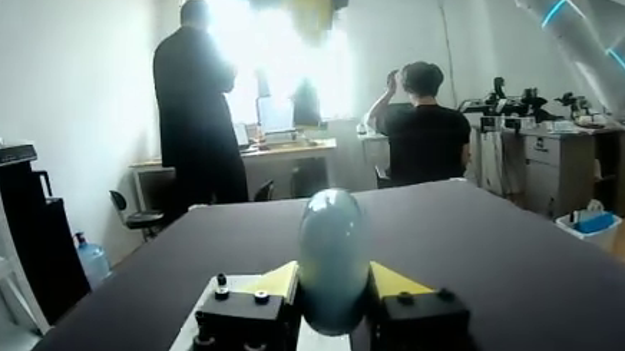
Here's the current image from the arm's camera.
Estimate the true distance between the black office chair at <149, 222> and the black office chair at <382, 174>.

Around 1473 millimetres

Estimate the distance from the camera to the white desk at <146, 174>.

Around 2290 millimetres

